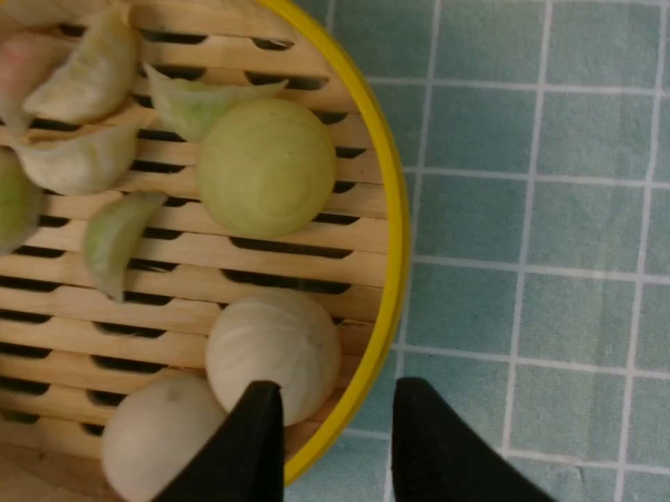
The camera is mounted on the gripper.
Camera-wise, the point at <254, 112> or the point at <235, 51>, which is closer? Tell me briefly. The point at <254, 112> sits closer.
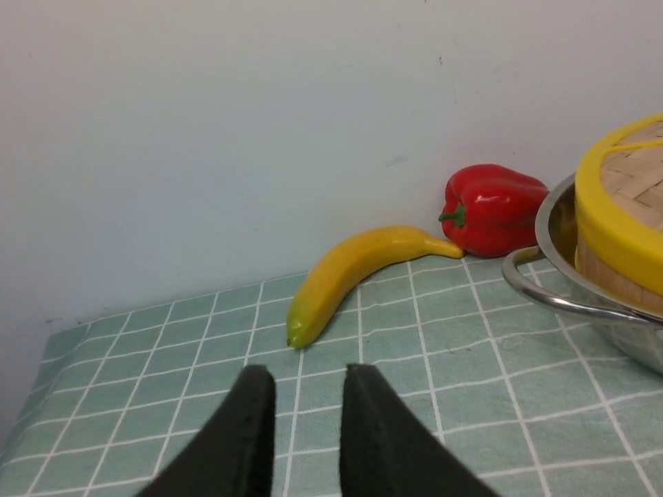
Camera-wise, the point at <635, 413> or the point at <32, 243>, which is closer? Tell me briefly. The point at <635, 413> sits closer.
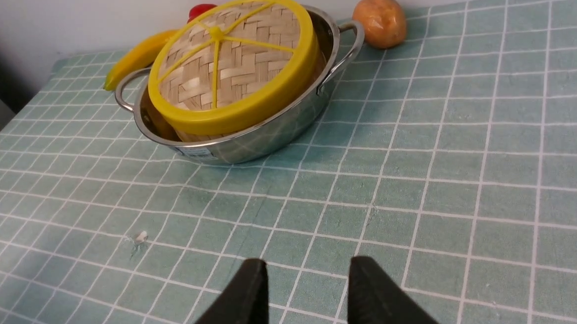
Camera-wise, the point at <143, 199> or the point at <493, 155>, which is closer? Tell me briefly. The point at <493, 155> sits closer.
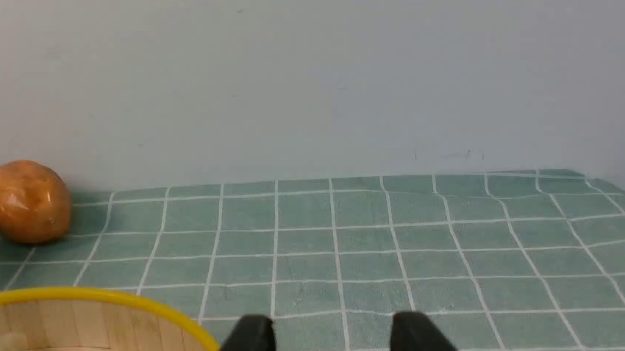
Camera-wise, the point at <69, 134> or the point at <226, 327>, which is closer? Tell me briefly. The point at <226, 327> sits closer.
